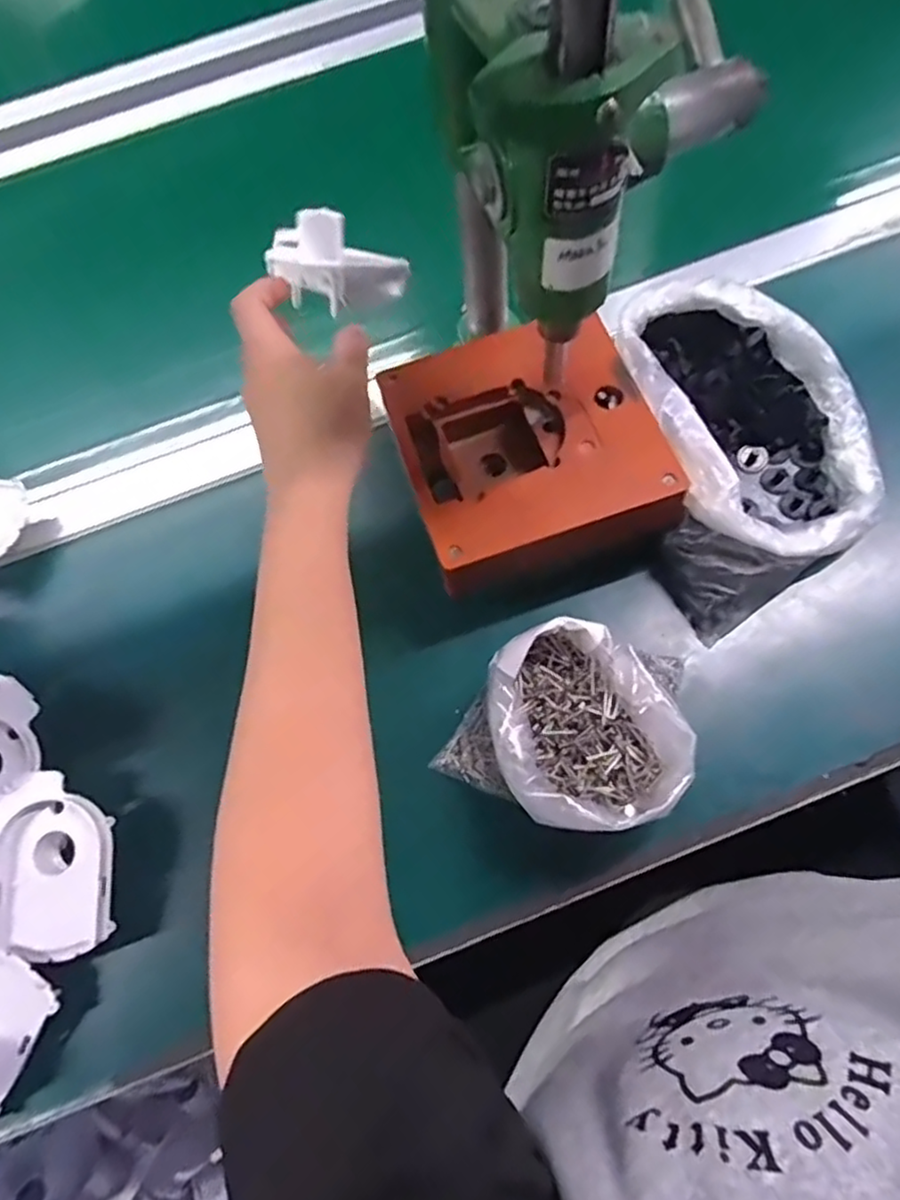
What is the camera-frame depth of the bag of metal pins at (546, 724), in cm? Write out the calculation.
Edges: (487, 678), (691, 784)
Physical size parallel to the image plane ≈ 12.8 cm
Apparent size = sqrt((691 - 487)^2 + (784 - 678)^2) = 230 px
Focal length ≈ 680 px
Depth = focal length * physical size / apparent size = 680 * 12.8 / 230 = 37.8 cm
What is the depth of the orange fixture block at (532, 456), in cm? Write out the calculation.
Edges: (415, 496), (653, 414)
Physical size parallel to the image plane ≈ 16.4 cm
Apparent size = sqrt((653 - 415)^2 + (496 - 414)^2) = 252 px
Depth = focal length * physical size / apparent size = 680 * 16.4 / 252 = 44.3 cm
